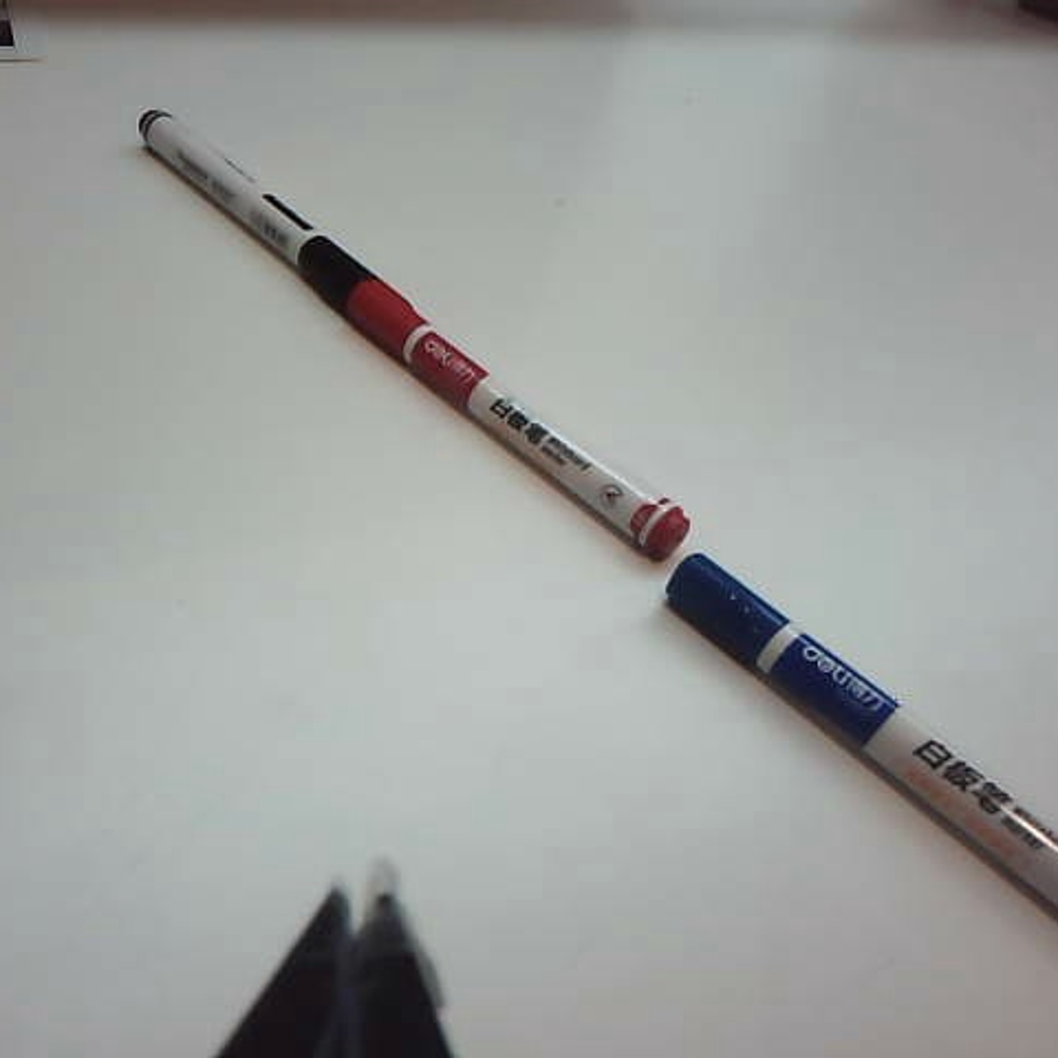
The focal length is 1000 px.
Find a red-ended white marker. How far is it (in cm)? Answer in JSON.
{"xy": [644, 516], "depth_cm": 28.7}
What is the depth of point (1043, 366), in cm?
40.1
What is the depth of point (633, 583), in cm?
28.3
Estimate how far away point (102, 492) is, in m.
0.28
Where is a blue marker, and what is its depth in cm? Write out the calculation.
Pixel: (708, 596)
Endpoints: (899, 782), (934, 737)
Apparent size = sqrt((934 - 899)^2 + (782 - 737)^2) = 57 px
Real size: about 1.4 cm
Depth = focal length * real size / apparent size = 1000 * 1.4 / 57 = 24.6 cm
